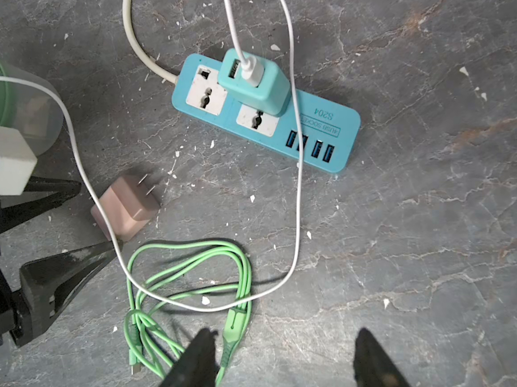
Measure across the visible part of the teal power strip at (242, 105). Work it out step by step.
Actual size ≈ 15.7 cm
Edge pixels: (178, 82), (353, 145)
Size in pixels = √((353 - 178)² + (145 - 82)²) = 186 px
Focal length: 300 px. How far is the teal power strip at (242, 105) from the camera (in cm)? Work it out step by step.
Depth = focal length · actual size / size in pixels = 300 · 15.7 / 186 = 25.3 cm
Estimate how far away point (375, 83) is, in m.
0.259
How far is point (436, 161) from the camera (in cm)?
24.6
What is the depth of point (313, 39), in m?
0.272
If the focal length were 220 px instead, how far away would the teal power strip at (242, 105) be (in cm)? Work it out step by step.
Depth = focal length · actual size / size in pixels = 220 · 15.7 / 186 = 18.6 cm
